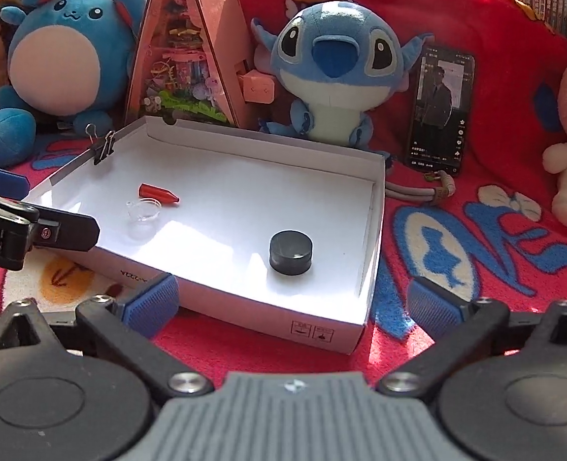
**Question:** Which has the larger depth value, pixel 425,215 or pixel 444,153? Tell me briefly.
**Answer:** It's pixel 444,153.

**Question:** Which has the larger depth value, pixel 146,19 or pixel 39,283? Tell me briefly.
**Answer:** It's pixel 146,19.

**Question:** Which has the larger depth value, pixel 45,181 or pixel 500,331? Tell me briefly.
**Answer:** It's pixel 45,181.

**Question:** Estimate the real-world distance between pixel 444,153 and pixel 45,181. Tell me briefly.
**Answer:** I get 18.0 in.

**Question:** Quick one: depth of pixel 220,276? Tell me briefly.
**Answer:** It's 11.0 in away.

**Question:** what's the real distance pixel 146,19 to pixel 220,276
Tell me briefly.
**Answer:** It's about 12.3 in.

